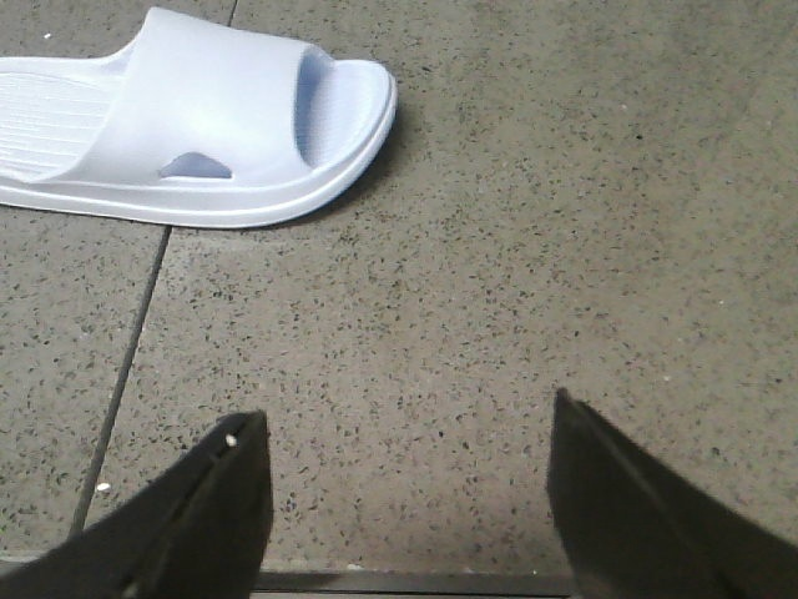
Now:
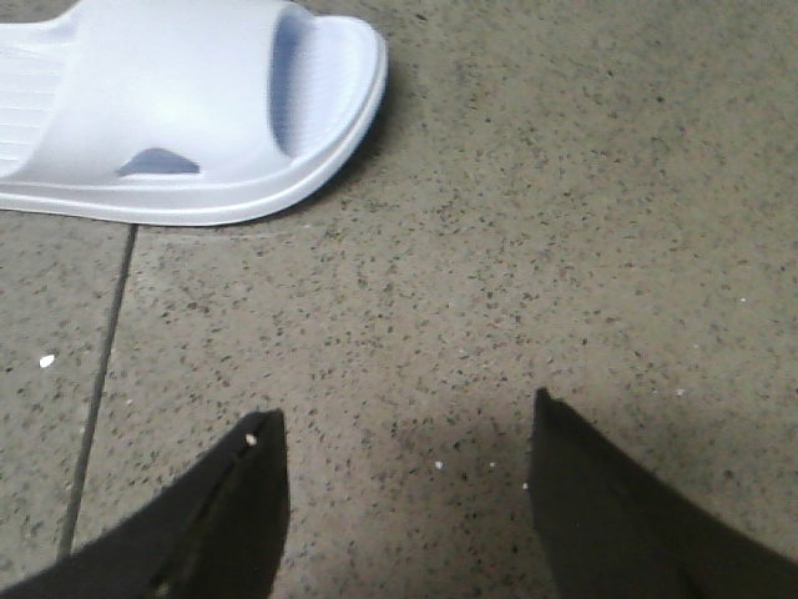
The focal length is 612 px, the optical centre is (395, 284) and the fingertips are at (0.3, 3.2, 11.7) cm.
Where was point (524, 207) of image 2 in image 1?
[519, 221]
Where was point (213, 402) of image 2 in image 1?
[233, 374]
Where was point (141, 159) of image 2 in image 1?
[180, 162]
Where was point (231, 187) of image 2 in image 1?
[258, 191]
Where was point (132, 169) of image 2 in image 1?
[171, 171]
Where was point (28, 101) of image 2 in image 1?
[79, 122]
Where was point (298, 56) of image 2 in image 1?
[319, 92]
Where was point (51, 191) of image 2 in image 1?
[97, 191]
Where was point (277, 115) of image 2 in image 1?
[300, 133]
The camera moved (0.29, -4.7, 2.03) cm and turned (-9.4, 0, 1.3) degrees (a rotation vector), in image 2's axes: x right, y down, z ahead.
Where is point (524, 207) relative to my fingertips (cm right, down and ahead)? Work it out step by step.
Match in image 1: (519, 221)
Lens distortion: small
Without the rotation = (519, 221) rotated by (9.4, 0, -1.3) degrees = (520, 114)
Disparity in y = 114 - 207 = -93 px
Pixels from centre = 114 - 284 = -170 px
Depth = (focal length * move down - pixels from centre * move ahead) / disparity = (612 * (-4.7) - (-170) * 2.03) / (-93) = (-2876.4 - (-345.1)) / (-93) = -2531.3 / (-93) = 27.2 cm
Right of the camera = (x - centre x) * depth / focal length = (524 - 395) * 27.2 / 612 = 5.7 cm
Down from the camera = (y - centre y) * depth / focal length = (207 - 284) * 27.2 / 612 = -3.4 cm
From the fingertips = (right, down, depth) - fingertips = (5.7, -3.4, 27.2) - (0.3, 3.2, 11.7) = (5.4, -6.6, 15.5) cm
If I closed now, would that point be between the fingertips? no
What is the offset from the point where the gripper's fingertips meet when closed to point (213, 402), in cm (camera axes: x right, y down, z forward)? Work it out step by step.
Match in image 1: (233, 374)
Lens distortion: small
Without the rotation = (233, 374) rotated by (9.4, 0, -1.3) degrees = (236, 277)
Disparity in y = 277 - 402 = -125 px
Pixels from centre = 277 - 284 = -7 px
Depth = (focal length * move down - pixels from centre * move ahead) / disparity = (612 * (-4.7) - (-7) * 2.03) / (-125) = (-2876.4 - (-14.21)) / (-125) = -2862.19 / (-125) = 22.9 cm
Right of the camera = (x - centre x) * depth / focal length = (213 - 395) * 22.9 / 612 = -6.8 cm
Down from the camera = (y - centre y) * depth / focal length = (402 - 284) * 22.9 / 612 = 4.4 cm
From the fingertips = (right, down, depth) - fingertips = (-6.8, 4.4, 22.9) - (0.3, 3.2, 11.7) = (-7.1, 1.2, 11.2) cm
If I closed now, would that point be between the fingertips? no
